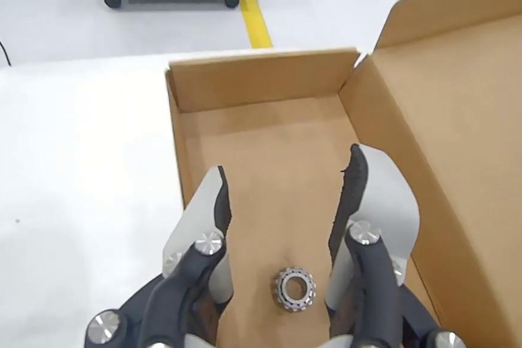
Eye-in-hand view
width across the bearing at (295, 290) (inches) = 1.4
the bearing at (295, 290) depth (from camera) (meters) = 0.251
